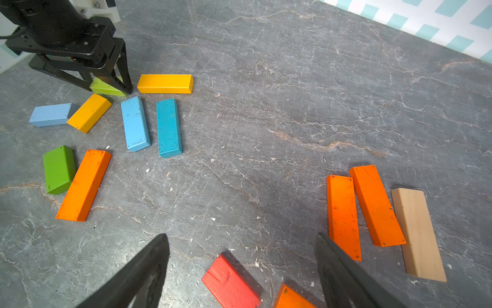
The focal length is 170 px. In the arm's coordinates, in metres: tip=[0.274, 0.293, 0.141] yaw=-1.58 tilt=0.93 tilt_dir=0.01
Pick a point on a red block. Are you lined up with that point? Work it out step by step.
Red block: pixel (233, 293)
Where the gripper would land if lowered straight down: (245, 245)
Gap right in the image ≈ -0.013 m
Gap up in the image ≈ -0.042 m
Image right, in the arm's axes = (cos(yaw), sin(yaw)) = (cos(-1.58), sin(-1.58)) = (-0.009, -1.000)
Image up, in the arm's axes = (-sin(yaw), cos(yaw)) = (1.000, -0.009)
Move = gap right × image right + gap up × image up = -0.013 × (-0.009, -1.000) + (-0.042) × (1.000, -0.009) = (-0.042, 0.013) m
New position = tip + move = (0.274, 0.293) + (-0.042, 0.013) = (0.232, 0.306) m
Distance to move = √((-0.042)² + 0.013²) = 0.044 m
Lined up (within 0.02 m)? 0.044 ≥ 0.02, so no
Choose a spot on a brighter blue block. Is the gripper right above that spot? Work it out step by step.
Brighter blue block: pixel (132, 107)
Where the gripper would land if lowered straight down: (245, 245)
Gap right in the image ≈ -0.185 m
Gap up in the image ≈ 0.184 m
Image right, in the arm's axes = (cos(yaw), sin(yaw)) = (cos(-1.58), sin(-1.58)) = (-0.009, -1.000)
Image up, in the arm's axes = (-sin(yaw), cos(yaw)) = (1.000, -0.009)
Move = gap right × image right + gap up × image up = -0.185 × (-0.009, -1.000) + 0.184 × (1.000, -0.009) = (0.186, 0.183) m
New position = tip + move = (0.274, 0.293) + (0.186, 0.183) = (0.460, 0.476) m
Distance to move = √(0.186² + 0.183²) = 0.261 m
Lined up (within 0.02 m)? 0.261 ≥ 0.02, so no
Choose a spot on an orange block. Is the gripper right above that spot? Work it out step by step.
Orange block: pixel (74, 210)
Where the gripper would land if lowered straight down: (245, 245)
Gap right in the image ≈ -0.218 m
Gap up in the image ≈ 0.034 m
Image right, in the arm's axes = (cos(yaw), sin(yaw)) = (cos(-1.58), sin(-1.58)) = (-0.009, -1.000)
Image up, in the arm's axes = (-sin(yaw), cos(yaw)) = (1.000, -0.009)
Move = gap right × image right + gap up × image up = -0.218 × (-0.009, -1.000) + 0.034 × (1.000, -0.009) = (0.036, 0.218) m
New position = tip + move = (0.274, 0.293) + (0.036, 0.218) = (0.310, 0.511) m
Distance to move = √(0.036² + 0.218²) = 0.221 m
Lined up (within 0.02 m)? 0.221 ≥ 0.02, so no
